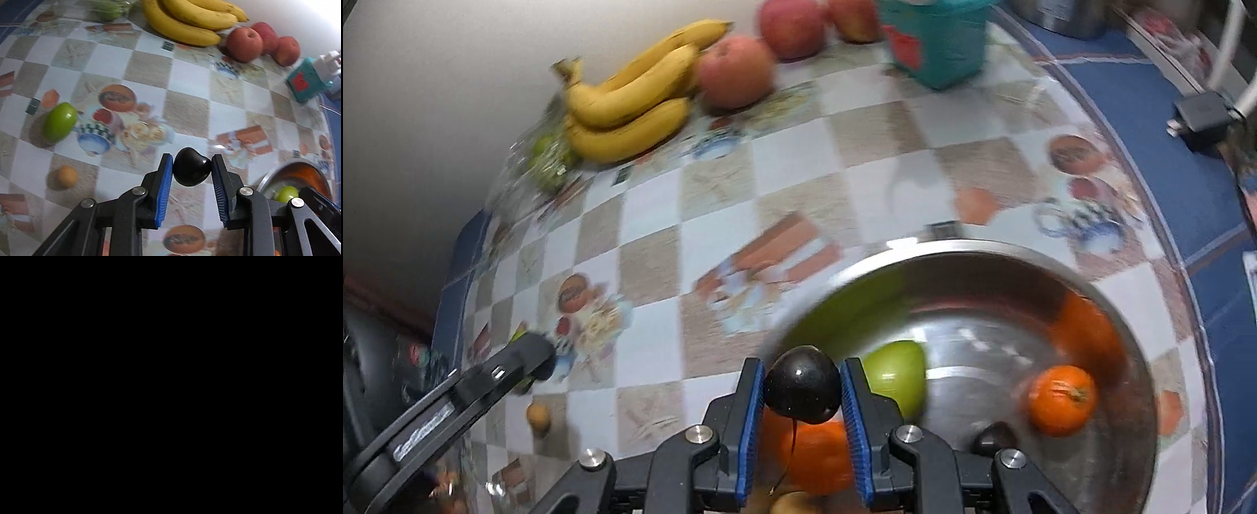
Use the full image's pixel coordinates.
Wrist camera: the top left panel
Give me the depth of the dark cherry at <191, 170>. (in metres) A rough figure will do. Around 0.12m.
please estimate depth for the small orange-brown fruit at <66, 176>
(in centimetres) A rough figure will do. Approximately 14cm.
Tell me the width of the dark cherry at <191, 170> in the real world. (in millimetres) The dark cherry at <191, 170>: about 29mm.
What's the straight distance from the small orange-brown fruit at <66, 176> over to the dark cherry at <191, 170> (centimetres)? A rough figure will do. 14cm
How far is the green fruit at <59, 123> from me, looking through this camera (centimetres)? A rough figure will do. 15cm or so.
